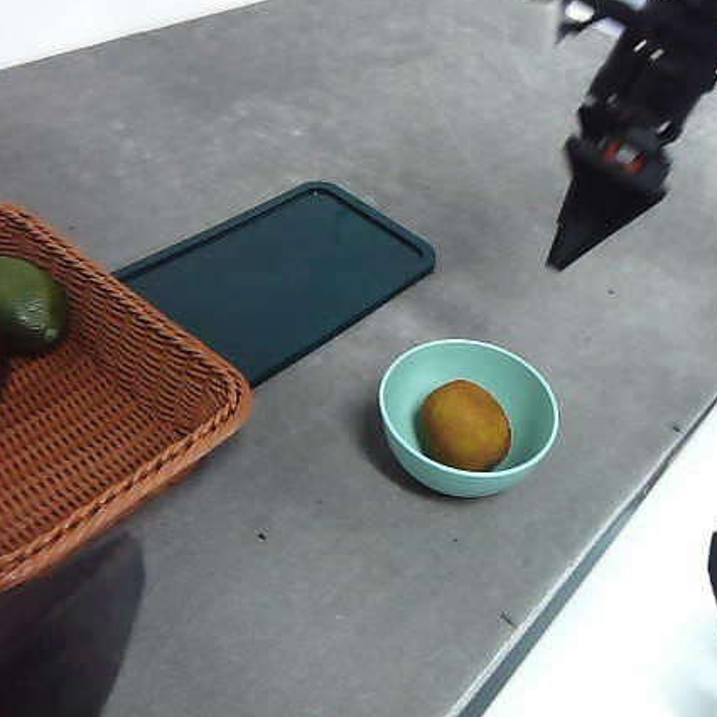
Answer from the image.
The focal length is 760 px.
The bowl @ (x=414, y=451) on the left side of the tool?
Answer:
yes
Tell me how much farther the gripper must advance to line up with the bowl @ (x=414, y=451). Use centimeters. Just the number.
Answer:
32.9
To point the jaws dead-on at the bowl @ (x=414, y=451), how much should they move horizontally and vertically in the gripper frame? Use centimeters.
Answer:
left: 1.1; down: 14.8
